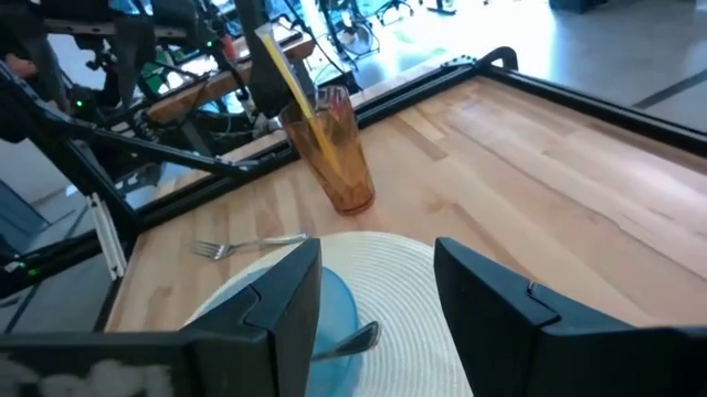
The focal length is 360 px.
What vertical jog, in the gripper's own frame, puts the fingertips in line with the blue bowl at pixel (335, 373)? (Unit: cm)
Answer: down: 20.9
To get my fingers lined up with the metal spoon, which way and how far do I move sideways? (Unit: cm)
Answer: left: 0.4
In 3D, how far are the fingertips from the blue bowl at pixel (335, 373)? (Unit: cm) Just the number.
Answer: 26.0
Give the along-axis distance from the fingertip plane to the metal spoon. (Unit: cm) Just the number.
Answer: 11.2
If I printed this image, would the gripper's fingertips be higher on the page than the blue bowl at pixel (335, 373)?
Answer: yes
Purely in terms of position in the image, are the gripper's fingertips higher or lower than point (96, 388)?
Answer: higher
